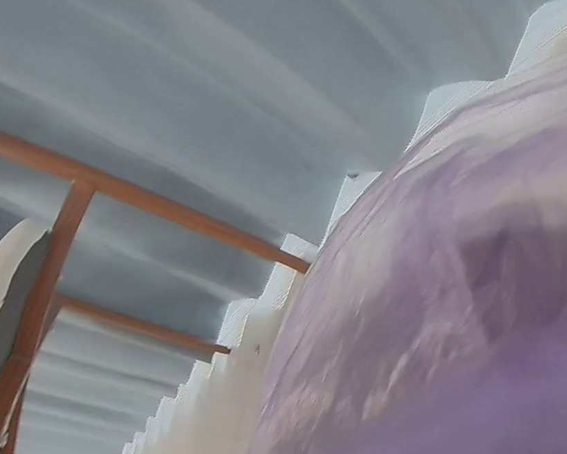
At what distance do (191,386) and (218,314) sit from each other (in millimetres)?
254

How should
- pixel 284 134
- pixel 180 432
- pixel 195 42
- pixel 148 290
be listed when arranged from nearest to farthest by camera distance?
pixel 195 42 → pixel 284 134 → pixel 148 290 → pixel 180 432

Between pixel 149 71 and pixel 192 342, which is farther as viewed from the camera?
pixel 192 342

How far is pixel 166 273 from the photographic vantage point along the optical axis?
72.6cm

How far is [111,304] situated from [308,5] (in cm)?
62.1

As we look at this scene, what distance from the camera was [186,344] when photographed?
76.3cm

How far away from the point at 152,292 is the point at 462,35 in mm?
698

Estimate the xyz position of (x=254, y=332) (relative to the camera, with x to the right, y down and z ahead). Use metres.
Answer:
(-0.066, 0.217, 0.744)

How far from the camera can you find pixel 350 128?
0.49 m

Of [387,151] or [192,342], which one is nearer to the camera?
[387,151]

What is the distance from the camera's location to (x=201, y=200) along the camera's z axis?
566mm

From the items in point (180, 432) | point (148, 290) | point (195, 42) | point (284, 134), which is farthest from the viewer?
point (180, 432)

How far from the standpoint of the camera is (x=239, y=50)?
0.43 meters

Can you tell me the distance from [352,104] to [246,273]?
383 mm

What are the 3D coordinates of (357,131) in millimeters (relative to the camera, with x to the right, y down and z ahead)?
(97, -134, 498)

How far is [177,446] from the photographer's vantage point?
844mm

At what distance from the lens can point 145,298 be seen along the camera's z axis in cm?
73.4

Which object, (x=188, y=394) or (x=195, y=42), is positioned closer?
(x=195, y=42)

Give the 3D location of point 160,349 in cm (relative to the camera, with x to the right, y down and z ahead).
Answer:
(-28.0, 25.3, 76.1)

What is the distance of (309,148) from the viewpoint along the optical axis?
58.8 centimetres

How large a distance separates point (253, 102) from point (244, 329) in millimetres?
470

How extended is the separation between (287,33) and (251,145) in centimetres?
17.1

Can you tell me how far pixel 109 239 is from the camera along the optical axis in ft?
2.07
